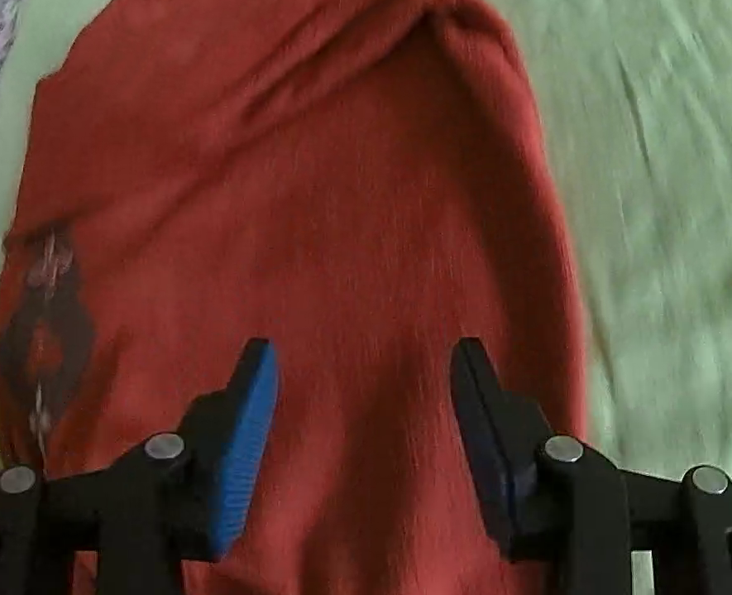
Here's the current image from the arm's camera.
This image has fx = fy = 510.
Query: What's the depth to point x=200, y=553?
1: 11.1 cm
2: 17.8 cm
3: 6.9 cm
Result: 3
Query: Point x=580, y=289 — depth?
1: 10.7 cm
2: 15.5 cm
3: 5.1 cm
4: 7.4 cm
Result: 2
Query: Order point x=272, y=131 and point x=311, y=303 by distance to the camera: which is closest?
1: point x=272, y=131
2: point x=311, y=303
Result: 2
